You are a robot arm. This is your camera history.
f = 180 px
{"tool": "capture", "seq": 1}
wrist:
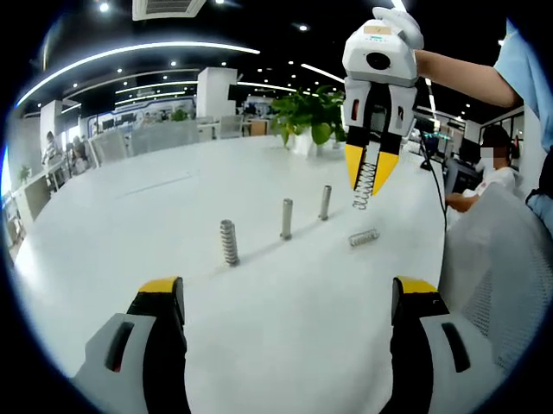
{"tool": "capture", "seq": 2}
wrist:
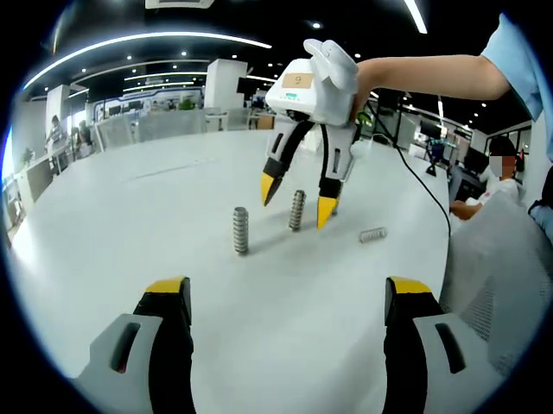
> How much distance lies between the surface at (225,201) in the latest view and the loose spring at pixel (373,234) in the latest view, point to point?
Approximately 9.6 inches
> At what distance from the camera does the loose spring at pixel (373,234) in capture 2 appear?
Approximately 9.5 inches
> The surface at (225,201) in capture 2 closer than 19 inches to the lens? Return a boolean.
True
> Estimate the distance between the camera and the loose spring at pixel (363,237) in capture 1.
Approximately 9.6 inches
